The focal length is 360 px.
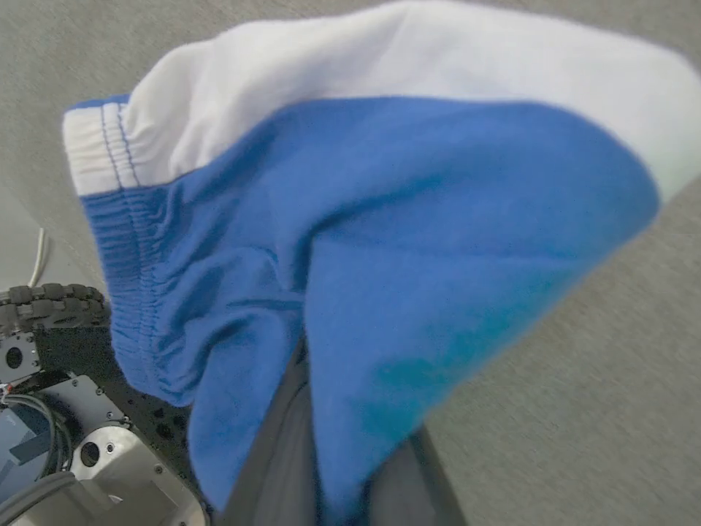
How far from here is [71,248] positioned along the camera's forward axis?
0.203 meters

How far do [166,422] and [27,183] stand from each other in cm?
32.0

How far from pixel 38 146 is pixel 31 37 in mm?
61

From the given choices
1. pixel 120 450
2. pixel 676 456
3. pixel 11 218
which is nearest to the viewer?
pixel 676 456

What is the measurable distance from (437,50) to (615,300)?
11.0cm

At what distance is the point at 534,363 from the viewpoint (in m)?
0.139

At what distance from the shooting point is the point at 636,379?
5.21 inches

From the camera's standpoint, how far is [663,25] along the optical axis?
0.138 meters

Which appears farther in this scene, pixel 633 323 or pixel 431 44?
pixel 633 323

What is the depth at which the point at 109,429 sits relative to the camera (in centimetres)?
37.1

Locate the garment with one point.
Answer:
[388,218]

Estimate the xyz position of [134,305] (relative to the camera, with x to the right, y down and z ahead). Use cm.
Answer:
(-7.3, 1.4, 12.0)

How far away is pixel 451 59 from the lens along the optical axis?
0.101 metres

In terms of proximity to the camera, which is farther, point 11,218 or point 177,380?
point 11,218

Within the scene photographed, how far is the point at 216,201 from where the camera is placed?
113 mm

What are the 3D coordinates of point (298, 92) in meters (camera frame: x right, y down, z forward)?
(-0.016, -0.051, 0.107)

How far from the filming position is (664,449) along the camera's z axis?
130 mm

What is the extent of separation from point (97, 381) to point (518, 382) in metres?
0.465
